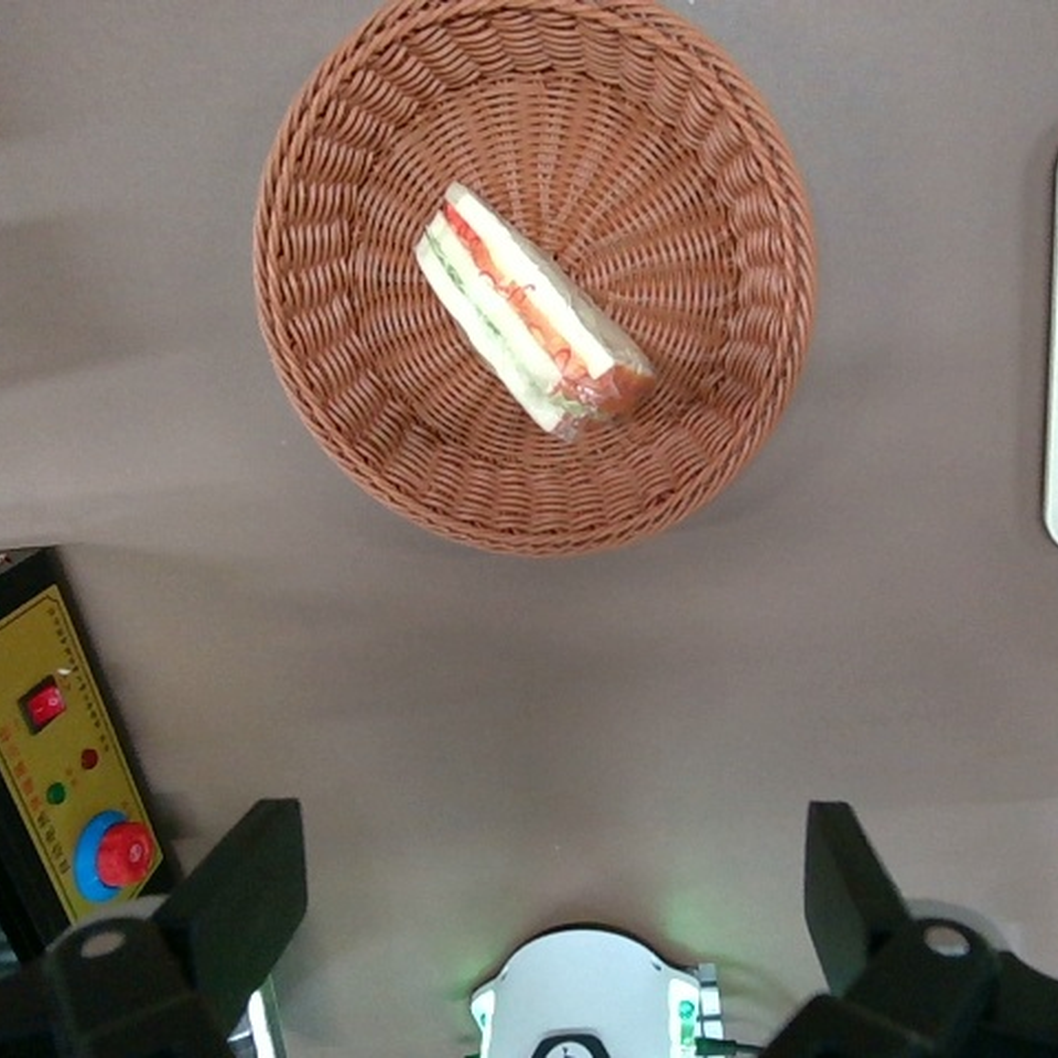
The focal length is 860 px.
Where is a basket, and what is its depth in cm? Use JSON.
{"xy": [611, 133], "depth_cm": 45.0}
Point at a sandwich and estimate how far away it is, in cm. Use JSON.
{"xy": [563, 358], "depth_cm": 39.2}
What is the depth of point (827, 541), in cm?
55.3
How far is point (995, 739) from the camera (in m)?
0.610
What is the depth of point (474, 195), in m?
0.436
